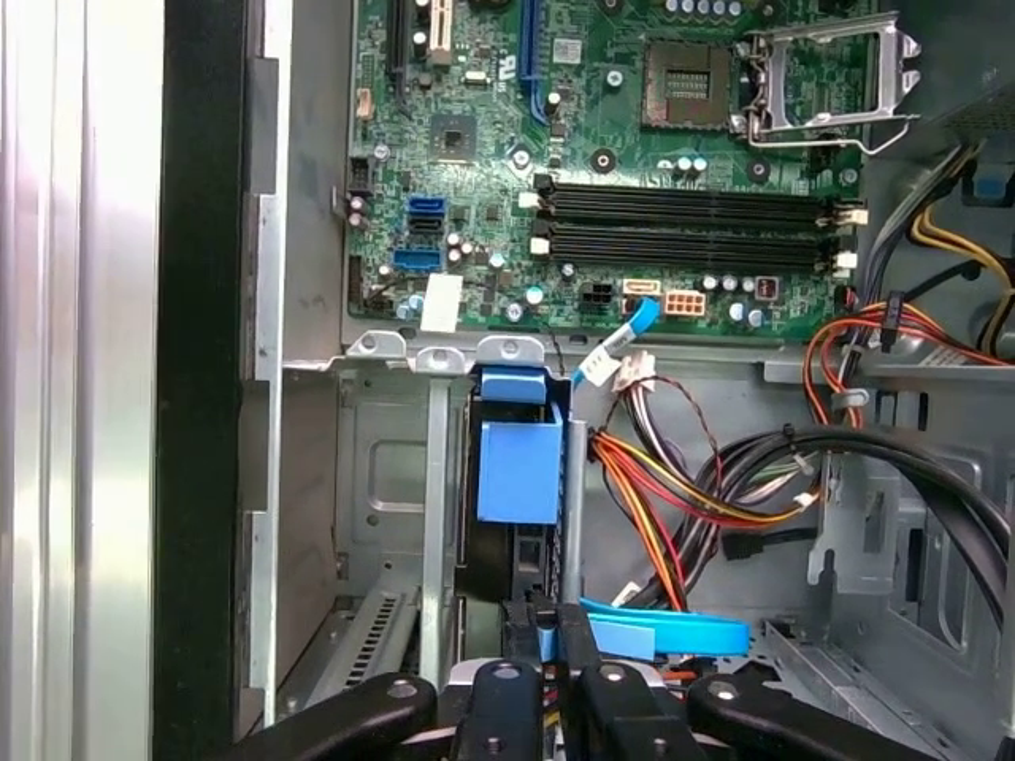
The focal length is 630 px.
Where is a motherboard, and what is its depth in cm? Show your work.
Location: (551, 151)
Edges: (349, 154), (859, 171)
Size in the image = √((859 - 349)² + (171 - 154)²) = 510 px
Actual size ≈ 24.2 cm
Depth = focal length × actual size / size in the image = 630 × 24.2 / 510 = 29.9 cm
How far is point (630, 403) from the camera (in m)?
0.296
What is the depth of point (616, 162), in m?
0.297
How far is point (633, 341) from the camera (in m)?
0.309
